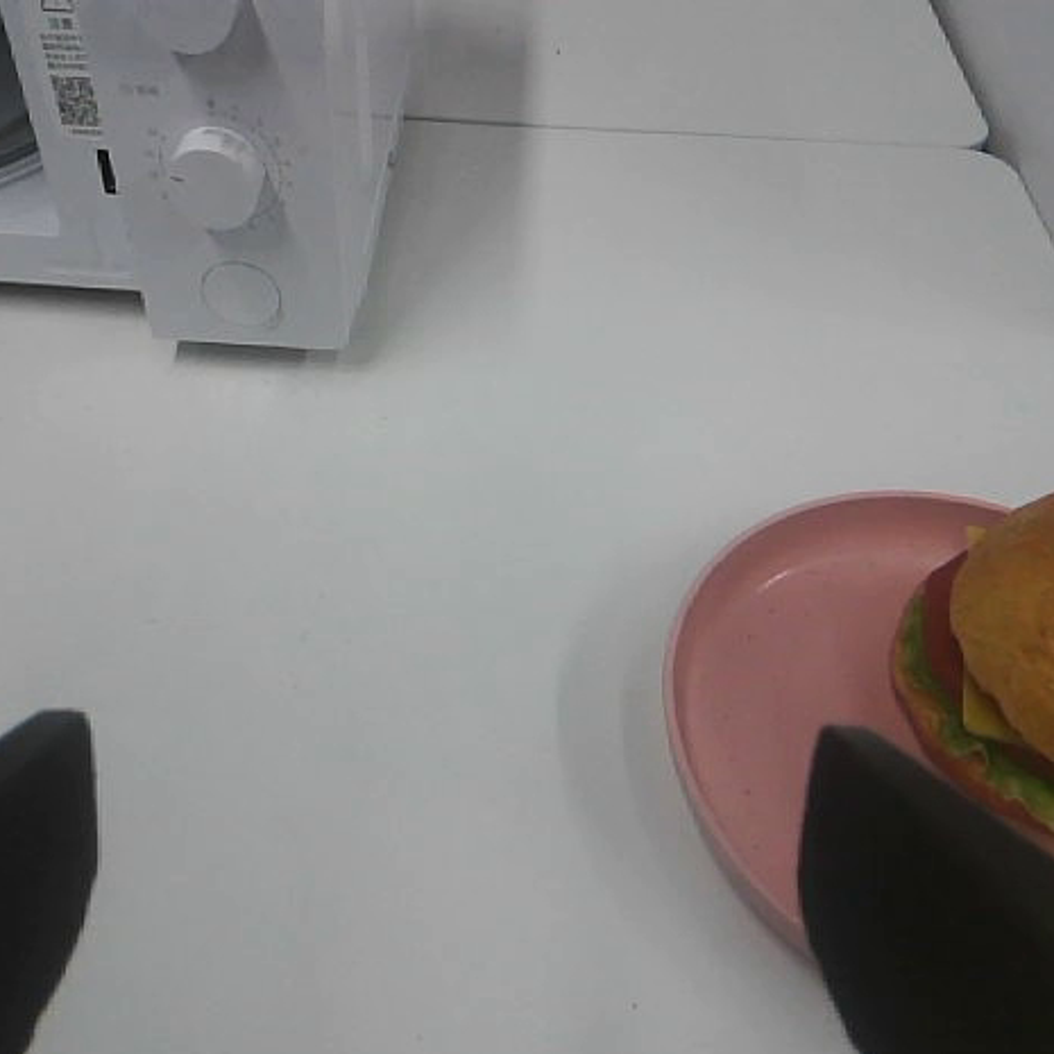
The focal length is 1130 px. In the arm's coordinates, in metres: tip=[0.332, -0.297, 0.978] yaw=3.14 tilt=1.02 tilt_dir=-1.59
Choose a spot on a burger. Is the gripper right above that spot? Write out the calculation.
Burger: at (1041, 644)
Spot straight below the gripper: below the picture
Gap right in the picture ≈ 0.178 m
Gap up in the picture ≈ 0.119 m
Picture right, in the arm's axes = (cos(yaw), sin(yaw)) = (cos(3.14), sin(3.14)) = (-1.000, 0.002)
Picture up, in the arm's axes = (-sin(yaw), cos(yaw)) = (-0.002, -1.000)
Move = gap right · picture right + gap up · picture up = 0.178 · (-1.000, 0.002) + 0.119 · (-0.002, -1.000) = (-0.178, -0.119) m
Goal = tip + move = (0.332, -0.297) + (-0.178, -0.119) = (0.154, -0.416) m
Distance to move = √((-0.178)² + (-0.119)²) = 0.214 m
Lined up (within 0.02 m)? 0.214 ≥ 0.02, so no
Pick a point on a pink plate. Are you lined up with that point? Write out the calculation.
Pink plate: at (785, 629)
Spot straight below the gripper: below the picture
Gap right in the picture ≈ 0.136 m
Gap up in the picture ≈ 0.173 m
Picture right, in the arm's axes = (cos(yaw), sin(yaw)) = (cos(3.14), sin(3.14)) = (-1.000, 0.002)
Picture up, in the arm's axes = (-sin(yaw), cos(yaw)) = (-0.002, -1.000)
Move = gap right · picture right + gap up · picture up = 0.136 · (-1.000, 0.002) + 0.173 · (-0.002, -1.000) = (-0.136, -0.173) m
Goal = tip + move = (0.332, -0.297) + (-0.136, -0.173) = (0.196, -0.470) m
Distance to move = √((-0.136)² + (-0.173)²) = 0.220 m
Lined up (within 0.02 m)? 0.220 ≥ 0.02, so no
